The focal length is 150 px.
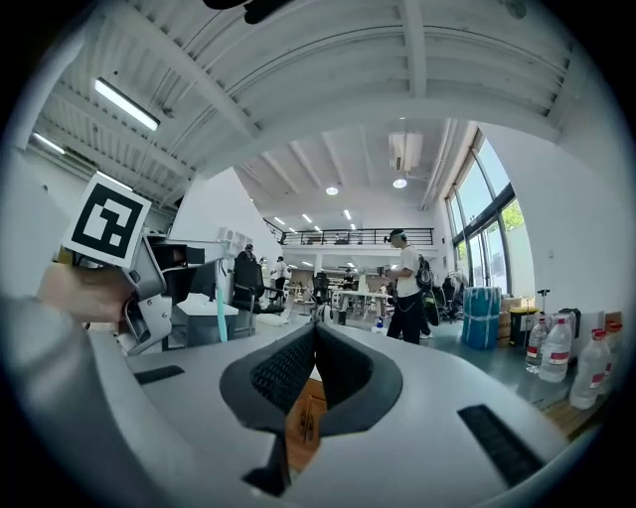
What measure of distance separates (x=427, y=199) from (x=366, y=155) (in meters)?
2.955

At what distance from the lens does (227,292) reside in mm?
2619

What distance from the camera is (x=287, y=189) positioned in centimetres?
728.9

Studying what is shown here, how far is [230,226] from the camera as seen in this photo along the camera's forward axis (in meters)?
3.509

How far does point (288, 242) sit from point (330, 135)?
530.0 cm

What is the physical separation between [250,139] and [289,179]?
5623 mm

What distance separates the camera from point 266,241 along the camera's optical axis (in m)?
5.052

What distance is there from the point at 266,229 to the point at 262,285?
11.548ft

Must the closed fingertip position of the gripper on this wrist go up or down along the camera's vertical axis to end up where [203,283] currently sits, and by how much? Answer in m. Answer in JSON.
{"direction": "down", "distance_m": 0.401}

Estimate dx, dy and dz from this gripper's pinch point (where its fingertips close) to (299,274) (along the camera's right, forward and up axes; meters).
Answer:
(-0.971, 7.444, -1.082)

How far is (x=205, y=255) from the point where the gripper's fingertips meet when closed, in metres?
0.149

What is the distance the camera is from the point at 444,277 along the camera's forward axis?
165.98 inches

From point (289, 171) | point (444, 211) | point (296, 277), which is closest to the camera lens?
point (444, 211)

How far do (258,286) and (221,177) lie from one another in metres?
3.012

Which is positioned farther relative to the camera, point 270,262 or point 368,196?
point 368,196

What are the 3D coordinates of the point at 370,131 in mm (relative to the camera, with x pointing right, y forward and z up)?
(1596, 3791, 3761)

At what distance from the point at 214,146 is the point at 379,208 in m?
5.965

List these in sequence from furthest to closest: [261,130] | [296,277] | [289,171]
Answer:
[296,277] → [289,171] → [261,130]

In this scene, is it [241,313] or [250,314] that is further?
[241,313]

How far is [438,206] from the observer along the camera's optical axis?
4.644m

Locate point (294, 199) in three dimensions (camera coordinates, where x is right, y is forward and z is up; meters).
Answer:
(-1.247, 7.460, 2.703)

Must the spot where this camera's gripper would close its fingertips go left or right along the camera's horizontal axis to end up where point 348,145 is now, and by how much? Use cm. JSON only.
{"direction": "right", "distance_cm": 103.7}

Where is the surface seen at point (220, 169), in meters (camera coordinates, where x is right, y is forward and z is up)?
(-1.543, 1.925, 1.302)

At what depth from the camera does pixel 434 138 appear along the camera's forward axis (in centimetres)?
318.4

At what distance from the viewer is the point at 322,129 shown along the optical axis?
1.276m

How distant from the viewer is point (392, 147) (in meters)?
3.657
